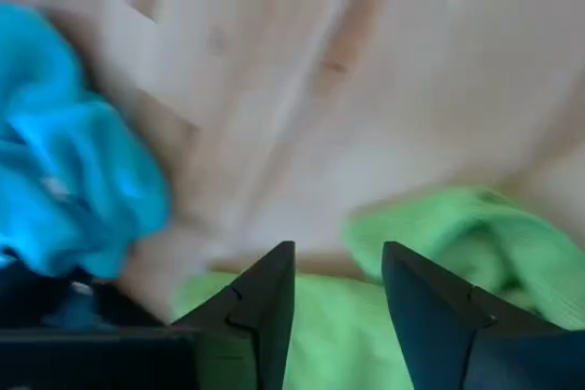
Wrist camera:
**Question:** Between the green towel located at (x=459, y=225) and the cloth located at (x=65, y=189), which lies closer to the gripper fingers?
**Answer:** the green towel

